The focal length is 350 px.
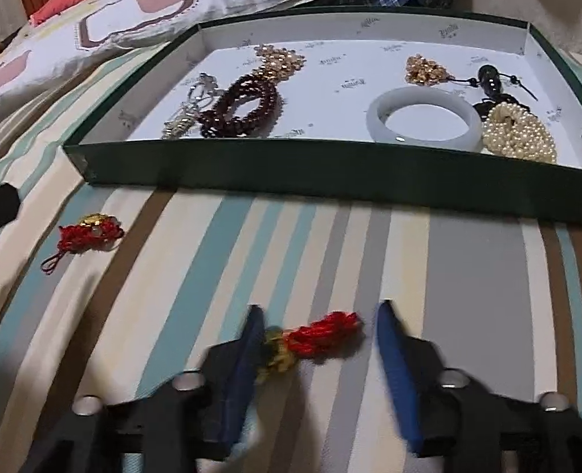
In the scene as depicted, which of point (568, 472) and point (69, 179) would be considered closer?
point (568, 472)

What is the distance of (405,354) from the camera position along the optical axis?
0.08 metres

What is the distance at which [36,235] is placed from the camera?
0.655 ft

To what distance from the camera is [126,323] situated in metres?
0.14

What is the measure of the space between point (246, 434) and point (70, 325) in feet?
0.35

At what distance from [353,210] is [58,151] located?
0.28 meters

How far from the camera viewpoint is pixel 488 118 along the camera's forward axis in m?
0.17

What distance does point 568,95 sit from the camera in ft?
0.54

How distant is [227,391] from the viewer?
7.2 cm

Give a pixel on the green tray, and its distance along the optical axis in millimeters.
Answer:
(352, 174), 151 millimeters

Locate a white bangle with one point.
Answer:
[423, 118]

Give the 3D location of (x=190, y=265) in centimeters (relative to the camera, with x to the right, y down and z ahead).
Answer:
(-4.7, 1.4, 16.0)

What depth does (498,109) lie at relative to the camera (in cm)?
16.5

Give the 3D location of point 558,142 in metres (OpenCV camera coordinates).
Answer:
(0.166, -0.058, 0.165)

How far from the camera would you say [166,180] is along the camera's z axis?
19.4 centimetres

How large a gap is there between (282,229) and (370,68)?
16.6 centimetres

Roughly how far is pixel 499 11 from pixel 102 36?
3.012ft

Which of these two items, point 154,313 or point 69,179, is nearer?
point 154,313

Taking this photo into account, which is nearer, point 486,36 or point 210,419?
point 210,419
